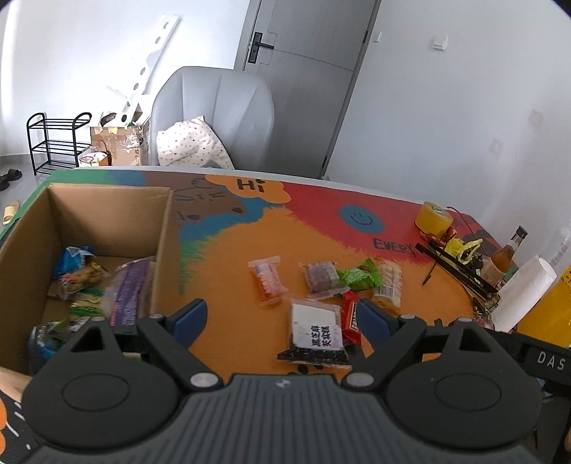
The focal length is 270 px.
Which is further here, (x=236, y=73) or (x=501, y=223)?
(x=236, y=73)

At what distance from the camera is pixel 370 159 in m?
1.491

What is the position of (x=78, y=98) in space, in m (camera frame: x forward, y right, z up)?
(1.325, -1.512, 1.051)

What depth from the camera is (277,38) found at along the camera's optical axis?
4.631 ft

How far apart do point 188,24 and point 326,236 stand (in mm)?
1763

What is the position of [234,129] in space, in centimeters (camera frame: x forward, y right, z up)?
(96.0, -18.5, 42.8)

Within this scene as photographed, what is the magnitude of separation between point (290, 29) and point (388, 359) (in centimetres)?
195.3

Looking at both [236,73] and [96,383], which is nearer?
[96,383]

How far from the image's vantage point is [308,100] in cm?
174.7

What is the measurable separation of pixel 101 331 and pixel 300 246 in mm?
327

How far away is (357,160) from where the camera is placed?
1.642m

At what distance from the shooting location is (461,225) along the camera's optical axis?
62.3cm

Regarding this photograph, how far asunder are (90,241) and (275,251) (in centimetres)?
24.2

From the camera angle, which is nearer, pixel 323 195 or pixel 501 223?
pixel 323 195

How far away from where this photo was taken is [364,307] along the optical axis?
0.417 ft

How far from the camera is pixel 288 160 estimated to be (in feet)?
6.706

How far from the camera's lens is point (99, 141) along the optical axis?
1.342 m

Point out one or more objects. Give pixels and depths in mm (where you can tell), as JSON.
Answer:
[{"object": "orange translucent pouch", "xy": [268, 280], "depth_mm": 293}, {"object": "open brown cardboard box", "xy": [162, 228]}, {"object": "colourful printed bench", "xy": [221, 257], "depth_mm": 333}]
